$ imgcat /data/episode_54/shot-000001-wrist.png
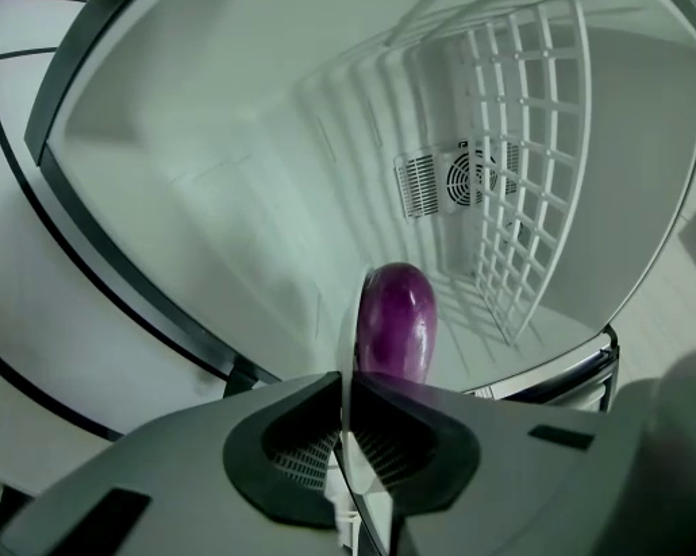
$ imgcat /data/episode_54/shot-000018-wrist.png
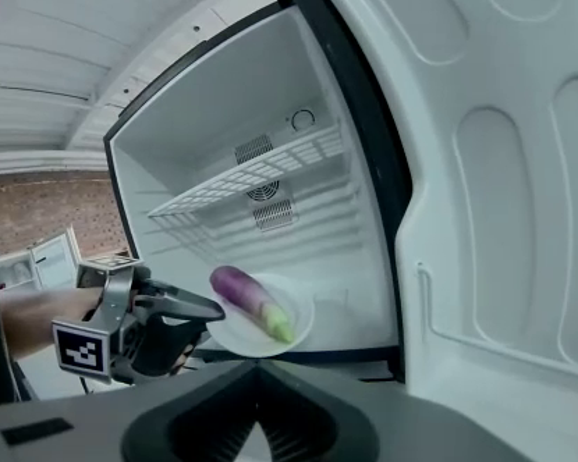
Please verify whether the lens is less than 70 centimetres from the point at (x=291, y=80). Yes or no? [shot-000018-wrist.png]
Yes

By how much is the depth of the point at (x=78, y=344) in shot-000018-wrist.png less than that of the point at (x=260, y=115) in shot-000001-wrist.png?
7.2 centimetres

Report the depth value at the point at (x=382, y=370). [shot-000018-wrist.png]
23.5 centimetres

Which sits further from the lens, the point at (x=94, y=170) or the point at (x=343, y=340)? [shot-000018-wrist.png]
The point at (x=94, y=170)

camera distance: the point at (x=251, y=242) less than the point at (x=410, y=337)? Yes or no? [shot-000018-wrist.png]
No

